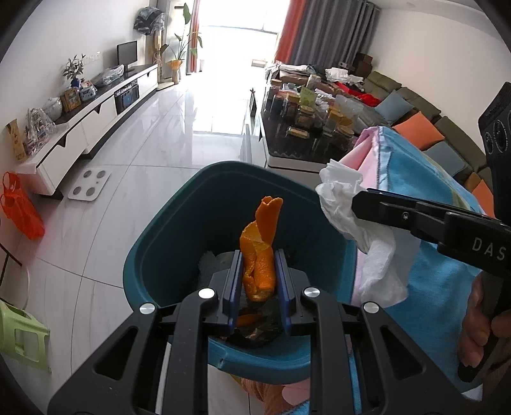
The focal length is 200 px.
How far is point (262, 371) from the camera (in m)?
0.102
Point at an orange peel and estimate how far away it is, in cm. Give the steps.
Position in the image: (256, 239)
Opposite edges: (239, 247), (272, 249)
Size in pixels = sqrt((272 - 239)^2 + (249 - 247)^2) = 33 px
Real size: about 2.2 cm
Depth = focal length * real size / size in pixels = 200 * 2.2 / 33 = 13.3 cm
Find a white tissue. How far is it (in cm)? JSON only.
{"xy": [385, 270], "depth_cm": 10.3}
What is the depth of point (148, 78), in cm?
155.9
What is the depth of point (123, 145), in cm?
115.2
